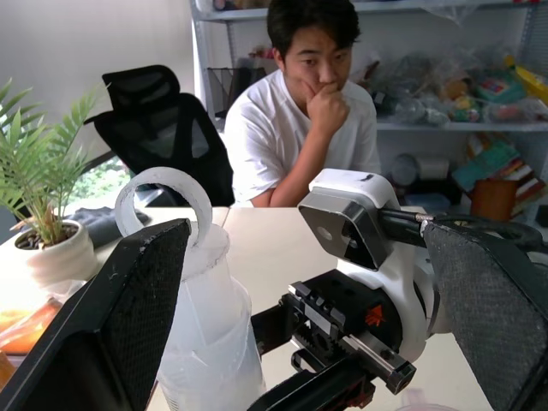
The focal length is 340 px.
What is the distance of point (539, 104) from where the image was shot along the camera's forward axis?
51.41 inches

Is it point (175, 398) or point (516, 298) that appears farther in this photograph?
point (175, 398)

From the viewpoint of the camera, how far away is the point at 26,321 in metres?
0.325

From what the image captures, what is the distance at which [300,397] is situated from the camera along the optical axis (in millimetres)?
137

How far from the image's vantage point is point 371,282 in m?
0.181

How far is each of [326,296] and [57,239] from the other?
17.24 inches

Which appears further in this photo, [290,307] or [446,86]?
[446,86]

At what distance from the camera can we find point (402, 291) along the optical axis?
171 millimetres

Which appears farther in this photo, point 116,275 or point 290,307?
point 290,307

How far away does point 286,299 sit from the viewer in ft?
0.619

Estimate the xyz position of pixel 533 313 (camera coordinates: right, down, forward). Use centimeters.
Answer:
(4.7, 1.9, 6.0)

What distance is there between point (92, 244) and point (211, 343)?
44.7 centimetres

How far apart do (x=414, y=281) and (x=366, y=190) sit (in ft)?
0.208

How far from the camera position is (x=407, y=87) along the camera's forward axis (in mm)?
1520

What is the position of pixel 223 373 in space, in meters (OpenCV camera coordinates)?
(-0.022, 0.072, 0.144)

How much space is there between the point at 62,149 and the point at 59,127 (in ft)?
0.095

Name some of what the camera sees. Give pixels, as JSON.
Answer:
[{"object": "plunger ring", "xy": [163, 201]}]

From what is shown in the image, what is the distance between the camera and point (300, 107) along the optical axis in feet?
2.825
